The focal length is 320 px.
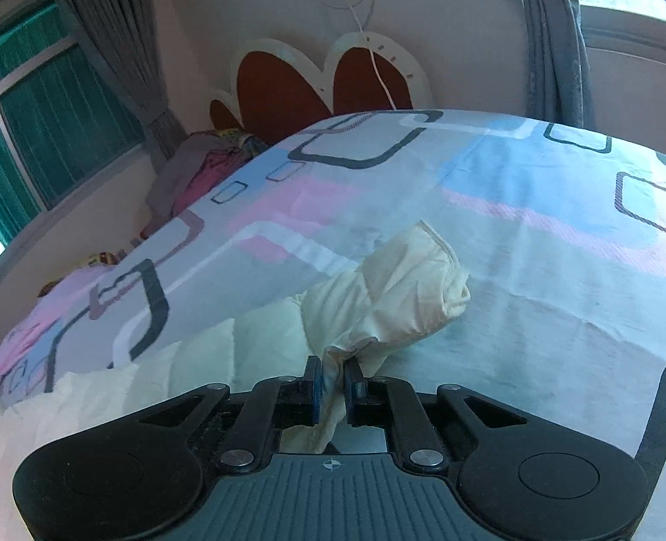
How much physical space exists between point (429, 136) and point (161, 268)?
1.455 feet

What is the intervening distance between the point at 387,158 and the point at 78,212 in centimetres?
170.1

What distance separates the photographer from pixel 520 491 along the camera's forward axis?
0.04m

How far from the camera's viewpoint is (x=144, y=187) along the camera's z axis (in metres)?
1.54

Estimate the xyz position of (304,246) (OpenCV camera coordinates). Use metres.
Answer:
(-0.029, -0.025, 0.325)

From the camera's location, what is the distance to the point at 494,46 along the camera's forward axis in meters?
0.55

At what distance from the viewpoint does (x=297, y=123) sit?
117.0 centimetres

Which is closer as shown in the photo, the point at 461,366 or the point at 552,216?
the point at 461,366

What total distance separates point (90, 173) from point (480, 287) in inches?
74.74

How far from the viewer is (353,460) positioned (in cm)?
5.5

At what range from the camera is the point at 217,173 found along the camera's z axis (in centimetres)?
118.1

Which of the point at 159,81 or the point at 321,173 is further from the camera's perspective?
the point at 159,81

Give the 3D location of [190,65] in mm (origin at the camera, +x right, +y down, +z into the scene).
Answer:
(-817, -1193, 1458)

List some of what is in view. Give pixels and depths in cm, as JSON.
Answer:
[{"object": "red scalloped headboard", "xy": [306, 91], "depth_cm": 103.0}]

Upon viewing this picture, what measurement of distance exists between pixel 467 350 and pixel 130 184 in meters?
1.85

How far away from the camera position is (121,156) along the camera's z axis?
4.683 ft

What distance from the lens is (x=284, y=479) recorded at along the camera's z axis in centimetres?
4.9

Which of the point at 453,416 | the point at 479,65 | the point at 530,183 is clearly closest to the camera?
the point at 453,416
